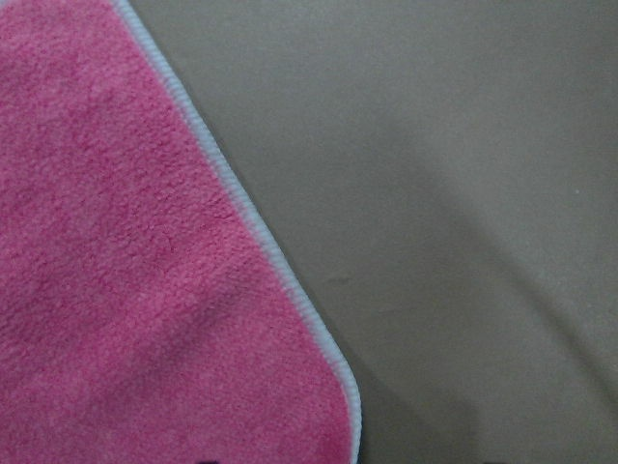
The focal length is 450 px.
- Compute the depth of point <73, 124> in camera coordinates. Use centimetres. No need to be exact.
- Roughly 17 centimeters.
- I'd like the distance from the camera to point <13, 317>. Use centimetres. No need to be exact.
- Roughly 17 centimeters.
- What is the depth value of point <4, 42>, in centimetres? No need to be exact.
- Roughly 18 centimeters.
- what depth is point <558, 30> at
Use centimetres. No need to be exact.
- Roughly 16 centimeters.
